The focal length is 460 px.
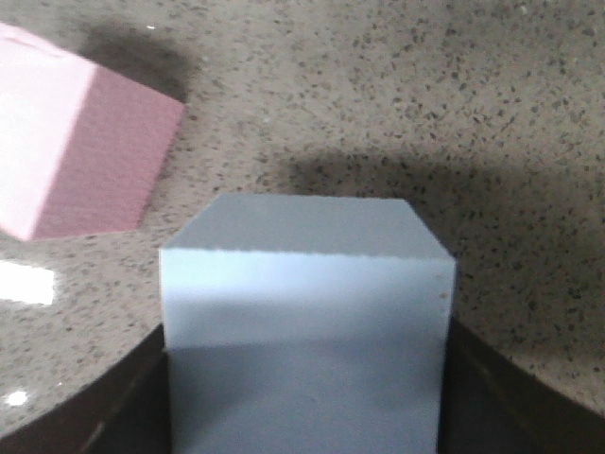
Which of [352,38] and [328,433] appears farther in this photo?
[352,38]

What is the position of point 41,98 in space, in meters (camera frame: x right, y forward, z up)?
(-0.081, 0.147, 0.037)

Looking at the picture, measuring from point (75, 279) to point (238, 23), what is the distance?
0.445 ft

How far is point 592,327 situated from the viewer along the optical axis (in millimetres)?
165

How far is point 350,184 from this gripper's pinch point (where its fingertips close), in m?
0.082

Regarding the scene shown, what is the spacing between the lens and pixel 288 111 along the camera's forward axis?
0.190m

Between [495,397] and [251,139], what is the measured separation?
14.4 cm

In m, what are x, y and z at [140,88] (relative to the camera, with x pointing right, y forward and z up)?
(-0.057, 0.167, 0.046)

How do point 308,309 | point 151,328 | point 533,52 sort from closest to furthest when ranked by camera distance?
point 308,309, point 533,52, point 151,328

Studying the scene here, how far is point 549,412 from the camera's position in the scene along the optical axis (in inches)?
2.70

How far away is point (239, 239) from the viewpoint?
101mm

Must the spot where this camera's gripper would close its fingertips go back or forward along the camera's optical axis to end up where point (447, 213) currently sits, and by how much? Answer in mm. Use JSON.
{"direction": "forward", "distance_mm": 60}

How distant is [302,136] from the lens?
0.189 metres

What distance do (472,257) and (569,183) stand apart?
4.2 cm

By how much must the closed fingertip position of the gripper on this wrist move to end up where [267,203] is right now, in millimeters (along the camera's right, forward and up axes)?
(-12, 17, 35)

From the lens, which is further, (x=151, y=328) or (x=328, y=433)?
(x=151, y=328)

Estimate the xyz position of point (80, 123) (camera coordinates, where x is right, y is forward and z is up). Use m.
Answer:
(-0.069, 0.147, 0.029)

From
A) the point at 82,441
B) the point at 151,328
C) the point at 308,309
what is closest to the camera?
the point at 82,441

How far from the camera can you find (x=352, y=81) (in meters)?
0.184

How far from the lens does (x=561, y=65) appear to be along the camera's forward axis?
0.549 feet

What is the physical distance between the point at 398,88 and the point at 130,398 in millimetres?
146

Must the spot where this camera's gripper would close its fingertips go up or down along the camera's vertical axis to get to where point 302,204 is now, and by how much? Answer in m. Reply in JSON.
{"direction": "up", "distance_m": 0.035}

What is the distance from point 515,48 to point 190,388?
0.158m

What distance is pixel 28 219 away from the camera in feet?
0.486

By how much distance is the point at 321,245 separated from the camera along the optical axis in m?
0.098
